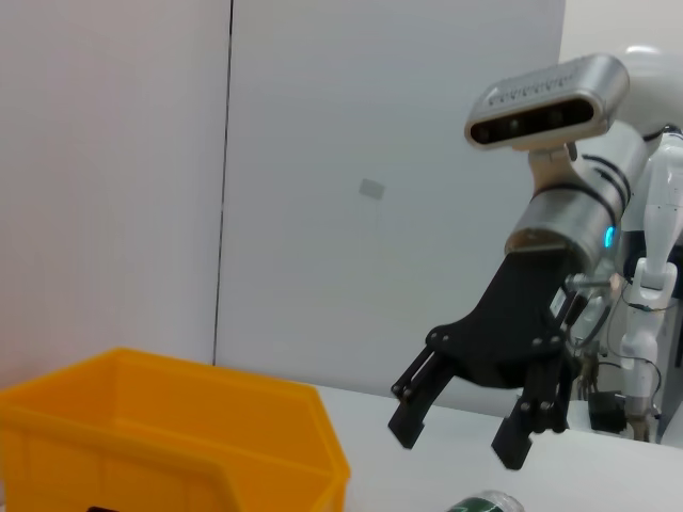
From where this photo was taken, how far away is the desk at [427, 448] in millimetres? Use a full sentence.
From the lens, the desk at [427, 448] is about 681 mm away.

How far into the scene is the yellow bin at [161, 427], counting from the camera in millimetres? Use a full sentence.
From the lens, the yellow bin at [161, 427] is about 533 mm away.

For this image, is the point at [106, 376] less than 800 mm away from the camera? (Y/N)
Y

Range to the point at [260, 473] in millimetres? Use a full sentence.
From the lens, the point at [260, 473] is about 504 mm away.

